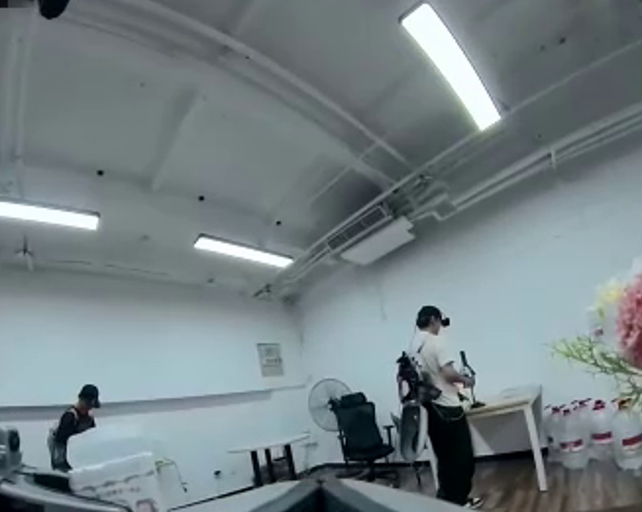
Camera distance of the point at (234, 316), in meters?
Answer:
Approximately 4.235 meters.
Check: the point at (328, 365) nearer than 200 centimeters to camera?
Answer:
No.
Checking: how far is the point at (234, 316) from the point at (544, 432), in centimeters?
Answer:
Approximately 409.6 centimeters.
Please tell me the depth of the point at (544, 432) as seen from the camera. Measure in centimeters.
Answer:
Approximately 197.8 centimeters.
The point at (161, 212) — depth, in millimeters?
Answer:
Approximately 3020 millimeters.
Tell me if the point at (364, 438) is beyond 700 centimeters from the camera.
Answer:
No.
